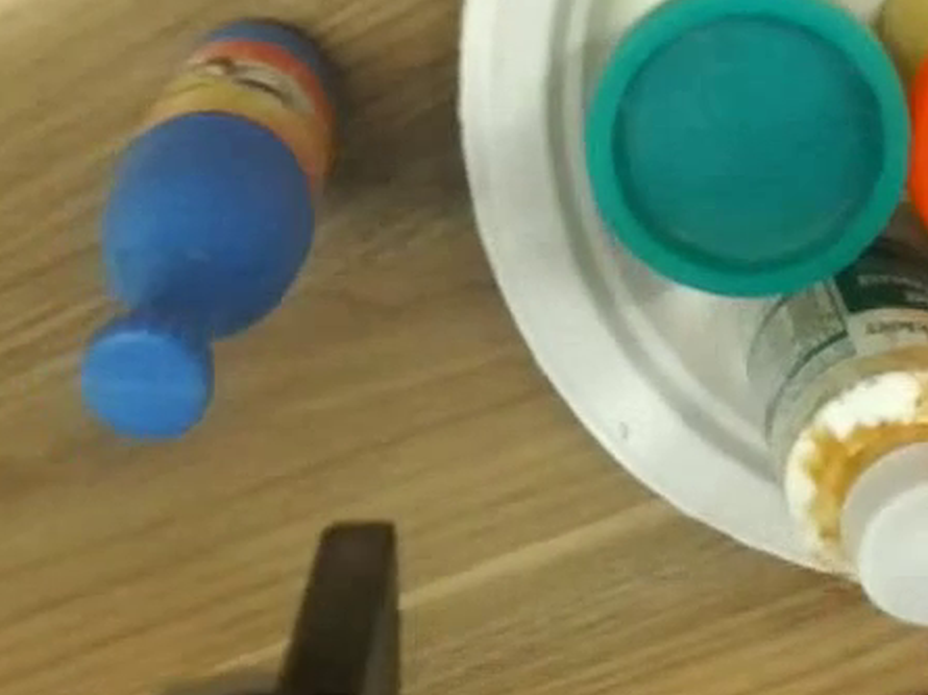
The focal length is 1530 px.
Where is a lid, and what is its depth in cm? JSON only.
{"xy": [751, 132], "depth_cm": 24.2}
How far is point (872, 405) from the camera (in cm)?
24.0
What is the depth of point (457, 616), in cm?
35.7
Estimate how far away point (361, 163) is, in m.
0.302
